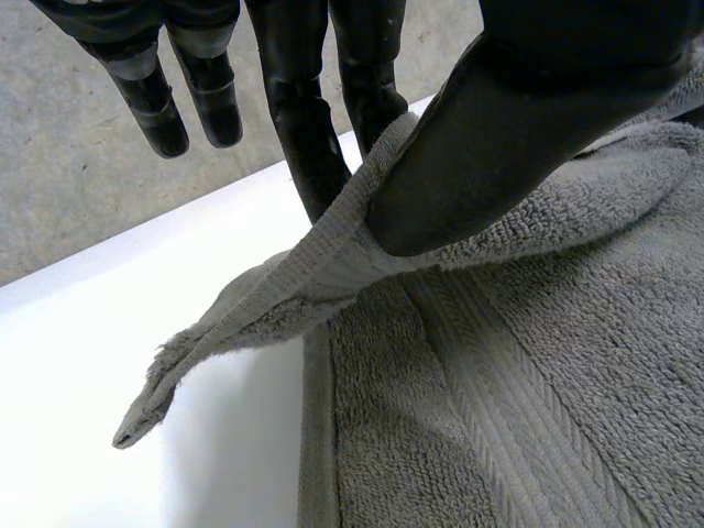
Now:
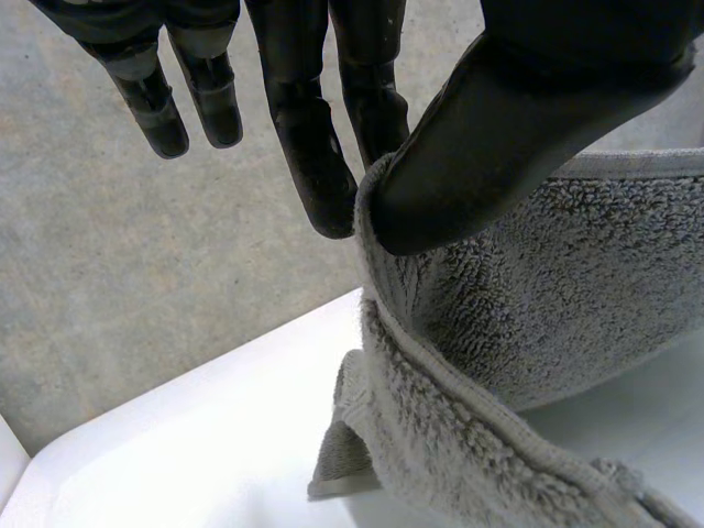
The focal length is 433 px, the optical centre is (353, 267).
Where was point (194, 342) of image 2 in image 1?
[35, 239]
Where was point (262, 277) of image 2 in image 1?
[118, 163]
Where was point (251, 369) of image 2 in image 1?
[100, 264]
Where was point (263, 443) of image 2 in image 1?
[84, 335]
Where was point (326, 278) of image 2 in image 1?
[200, 168]
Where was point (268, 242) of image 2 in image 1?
[123, 120]
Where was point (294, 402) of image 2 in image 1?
[134, 291]
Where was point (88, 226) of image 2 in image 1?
out of view
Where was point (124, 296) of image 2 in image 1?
out of view
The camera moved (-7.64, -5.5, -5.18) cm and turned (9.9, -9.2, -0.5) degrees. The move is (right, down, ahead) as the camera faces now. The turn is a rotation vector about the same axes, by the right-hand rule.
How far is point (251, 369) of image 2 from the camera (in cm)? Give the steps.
In image 1: (100, 264)
Lens distortion: small
With the camera's turn undone = (100, 264) rotated by (-9.9, 9.2, 0.5) degrees = (183, 335)
Shift in x = 183 - 251 = -68 px
Pixels from centre = 183 - 353 = -170 px
Depth = (focal length · move right - pixels from centre · move ahead) / shift = (433 · (-7.64) - (-170) · (-5.18)) / (-68) = (-3308.12 - 880.6) / (-68) = -4188.72 / (-68) = 61.6 cm
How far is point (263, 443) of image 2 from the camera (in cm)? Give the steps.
In image 1: (84, 335)
Lens distortion: small
With the camera's turn undone = (84, 335) rotated by (-9.9, 9.2, 0.5) degrees = (163, 404)
Shift in x = 163 - 263 = -100 px
Pixels from centre = 163 - 353 = -190 px
Depth = (focal length · move right - pixels from centre · move ahead) / shift = (433 · (-7.64) - (-190) · (-5.18)) / (-100) = (-3308.12 - 984.2) / (-100) = -4292.32 / (-100) = 42.9 cm
